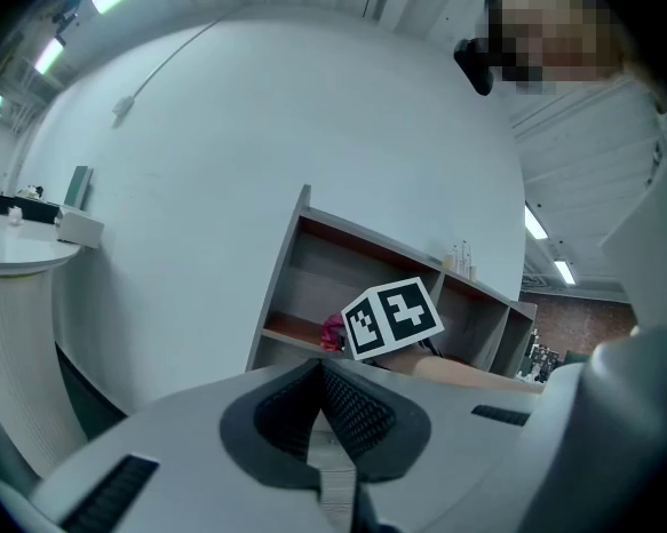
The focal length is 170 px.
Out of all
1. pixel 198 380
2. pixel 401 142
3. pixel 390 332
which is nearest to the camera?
pixel 390 332

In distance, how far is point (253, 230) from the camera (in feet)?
1.287

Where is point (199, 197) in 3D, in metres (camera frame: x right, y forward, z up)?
(-0.351, 0.369, 0.187)

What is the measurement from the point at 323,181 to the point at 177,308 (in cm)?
51.2

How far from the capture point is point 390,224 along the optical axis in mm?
453

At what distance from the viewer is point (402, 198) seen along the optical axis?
1.524 feet

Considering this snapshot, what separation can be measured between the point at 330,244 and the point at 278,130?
0.366m

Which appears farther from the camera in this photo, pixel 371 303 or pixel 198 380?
pixel 198 380

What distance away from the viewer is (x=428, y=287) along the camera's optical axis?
13.61 inches

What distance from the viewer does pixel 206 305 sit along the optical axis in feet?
1.199

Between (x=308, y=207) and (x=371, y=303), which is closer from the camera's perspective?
(x=371, y=303)

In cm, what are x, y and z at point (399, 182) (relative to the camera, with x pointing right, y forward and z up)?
(19.5, 46.6, 24.8)

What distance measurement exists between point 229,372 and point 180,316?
20.0cm

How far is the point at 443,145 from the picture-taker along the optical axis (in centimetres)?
51.2

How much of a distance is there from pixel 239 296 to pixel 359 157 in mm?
495

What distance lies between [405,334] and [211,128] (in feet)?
2.258

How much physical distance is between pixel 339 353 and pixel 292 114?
64.4cm

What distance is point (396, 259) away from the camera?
35.9cm

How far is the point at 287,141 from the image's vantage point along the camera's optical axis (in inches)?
16.28

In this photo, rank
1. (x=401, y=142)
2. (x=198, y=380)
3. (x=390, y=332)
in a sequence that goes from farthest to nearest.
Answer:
(x=401, y=142)
(x=198, y=380)
(x=390, y=332)

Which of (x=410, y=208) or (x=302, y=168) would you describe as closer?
(x=302, y=168)

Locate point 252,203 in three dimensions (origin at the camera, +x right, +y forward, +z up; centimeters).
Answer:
(-20.2, 39.4, 16.1)

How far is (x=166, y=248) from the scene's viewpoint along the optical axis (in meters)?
0.348
